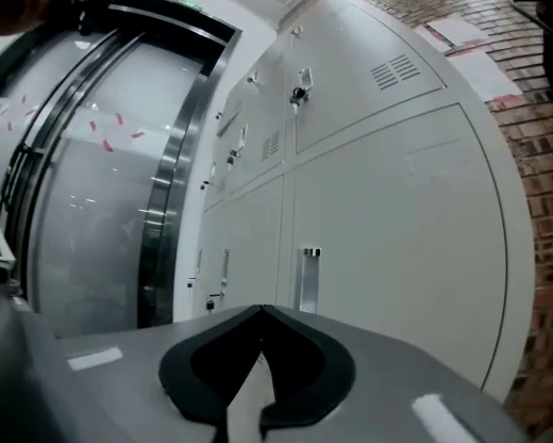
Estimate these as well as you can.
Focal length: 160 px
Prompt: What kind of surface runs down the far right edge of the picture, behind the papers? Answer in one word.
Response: Wall

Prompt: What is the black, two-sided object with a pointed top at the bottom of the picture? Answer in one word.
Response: Gripper

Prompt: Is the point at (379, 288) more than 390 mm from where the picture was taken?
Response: no

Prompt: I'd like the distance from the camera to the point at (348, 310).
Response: 174 mm

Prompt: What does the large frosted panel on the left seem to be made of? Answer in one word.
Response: Glass

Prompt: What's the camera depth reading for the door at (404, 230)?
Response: 150 mm

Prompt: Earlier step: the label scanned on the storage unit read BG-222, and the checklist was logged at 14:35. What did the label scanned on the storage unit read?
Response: The label read BG-222.

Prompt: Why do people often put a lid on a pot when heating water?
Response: A lid keeps the heat in, so the water boils faster.

